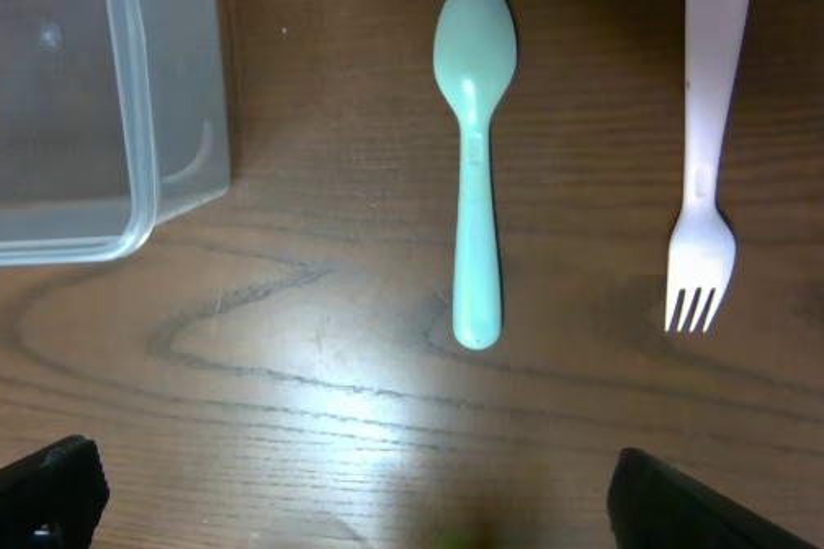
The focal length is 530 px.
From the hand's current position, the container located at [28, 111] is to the left.
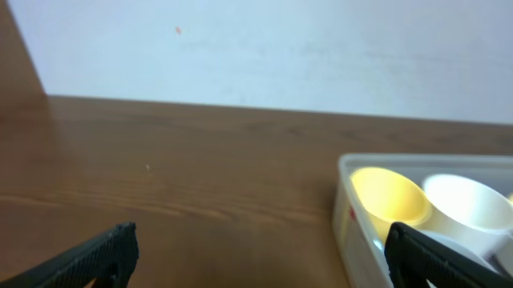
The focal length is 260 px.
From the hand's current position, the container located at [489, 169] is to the right.
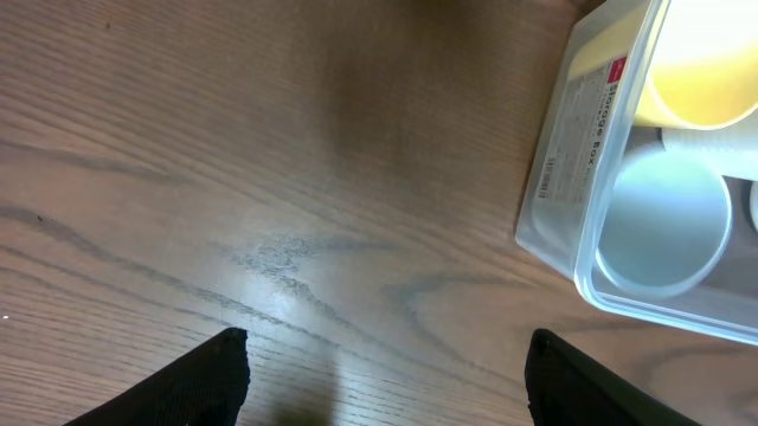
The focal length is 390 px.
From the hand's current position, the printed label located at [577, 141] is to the right.
